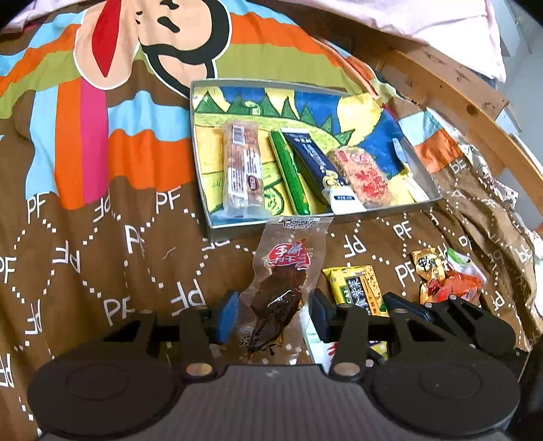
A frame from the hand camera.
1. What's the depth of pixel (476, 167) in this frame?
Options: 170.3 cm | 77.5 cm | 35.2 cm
35.2 cm
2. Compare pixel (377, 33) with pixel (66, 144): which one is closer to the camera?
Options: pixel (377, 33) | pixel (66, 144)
pixel (66, 144)
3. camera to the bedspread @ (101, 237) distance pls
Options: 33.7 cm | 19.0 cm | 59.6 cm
19.0 cm
